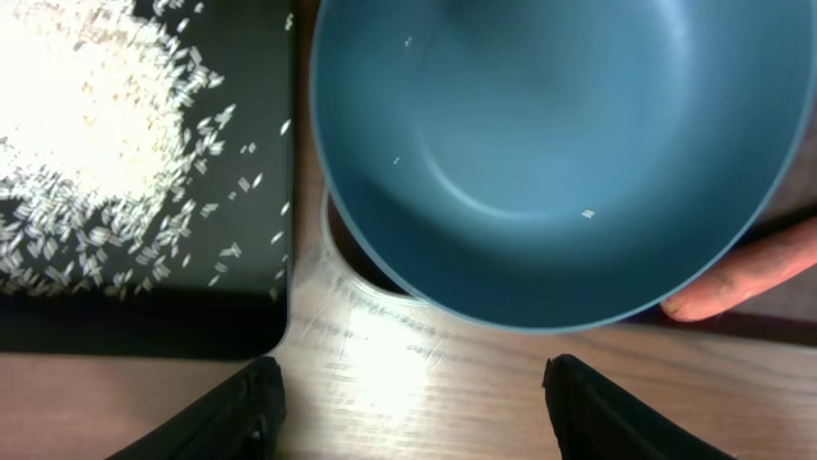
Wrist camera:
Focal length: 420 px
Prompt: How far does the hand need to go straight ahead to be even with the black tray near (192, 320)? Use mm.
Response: 104

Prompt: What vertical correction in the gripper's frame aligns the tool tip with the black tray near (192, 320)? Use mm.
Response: down 66

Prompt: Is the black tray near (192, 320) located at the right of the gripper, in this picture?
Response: No.

